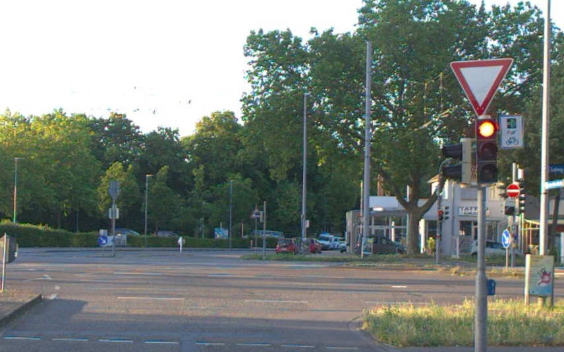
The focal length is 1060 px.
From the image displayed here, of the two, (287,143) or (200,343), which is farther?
(287,143)

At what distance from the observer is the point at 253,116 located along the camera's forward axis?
219 ft

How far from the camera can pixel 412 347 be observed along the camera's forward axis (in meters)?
16.1

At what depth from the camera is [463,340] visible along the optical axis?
1667 cm

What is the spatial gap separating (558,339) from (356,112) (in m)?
48.7

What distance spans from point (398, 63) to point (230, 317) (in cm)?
4669

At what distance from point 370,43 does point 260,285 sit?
122ft

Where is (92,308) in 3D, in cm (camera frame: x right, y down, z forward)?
(-387, 260, 2148)

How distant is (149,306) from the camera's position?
74.2ft

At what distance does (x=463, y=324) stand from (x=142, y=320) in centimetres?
559

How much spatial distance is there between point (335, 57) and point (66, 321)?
50.4 metres

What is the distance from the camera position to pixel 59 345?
1462cm

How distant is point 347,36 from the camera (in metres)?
72.3

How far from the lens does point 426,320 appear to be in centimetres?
1949

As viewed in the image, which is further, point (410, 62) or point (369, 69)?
point (410, 62)

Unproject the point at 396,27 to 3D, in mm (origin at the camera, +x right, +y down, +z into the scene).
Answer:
(6777, -8404, 64639)

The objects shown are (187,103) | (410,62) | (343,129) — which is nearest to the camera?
(187,103)

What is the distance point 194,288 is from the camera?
28.1m

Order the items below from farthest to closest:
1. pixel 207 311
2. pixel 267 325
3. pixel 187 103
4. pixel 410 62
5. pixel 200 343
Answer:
1. pixel 410 62
2. pixel 187 103
3. pixel 207 311
4. pixel 267 325
5. pixel 200 343

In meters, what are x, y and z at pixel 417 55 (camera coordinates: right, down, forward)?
(8.12, -6.93, 65.65)

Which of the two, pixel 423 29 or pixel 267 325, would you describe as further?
pixel 423 29

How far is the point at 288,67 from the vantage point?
221ft

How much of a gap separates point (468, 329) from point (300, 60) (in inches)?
1997
